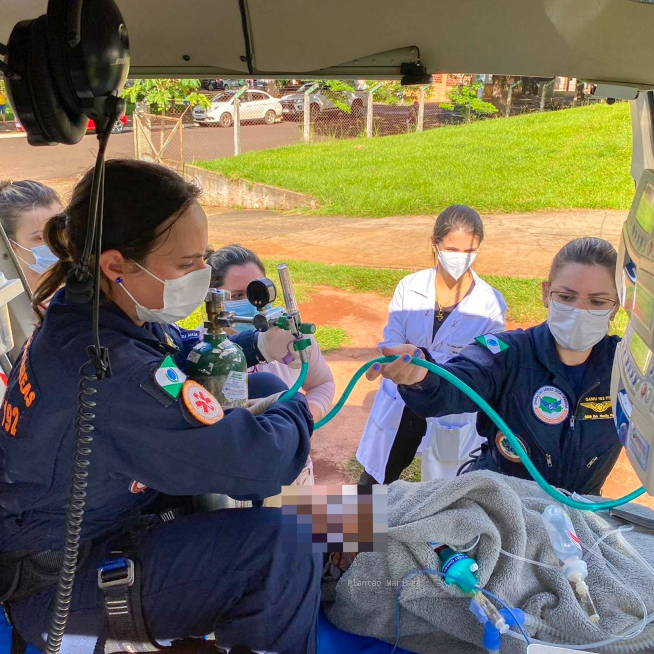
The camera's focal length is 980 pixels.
please estimate depth for the green oxygen tubing near (486, 410) Answer: 6.8 feet
Does the width of the green oxygen cylinder near (218, 358) exceed 0.2 feet? Answer: Yes
Range to the green oxygen cylinder near (218, 358)? Answer: 6.5 feet
